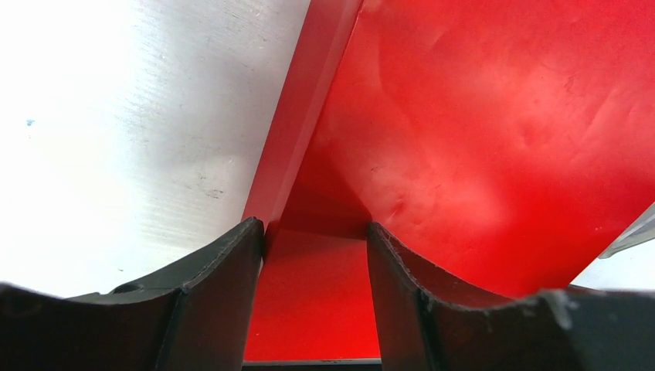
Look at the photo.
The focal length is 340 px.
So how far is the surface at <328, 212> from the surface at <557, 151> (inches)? 4.3 in
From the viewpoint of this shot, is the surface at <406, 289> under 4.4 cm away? no
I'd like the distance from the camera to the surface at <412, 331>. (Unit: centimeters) 7.0 cm
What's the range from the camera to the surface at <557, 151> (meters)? 0.151 m
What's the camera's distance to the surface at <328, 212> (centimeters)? 13.7 cm
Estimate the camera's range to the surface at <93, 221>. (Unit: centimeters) 17.5 cm
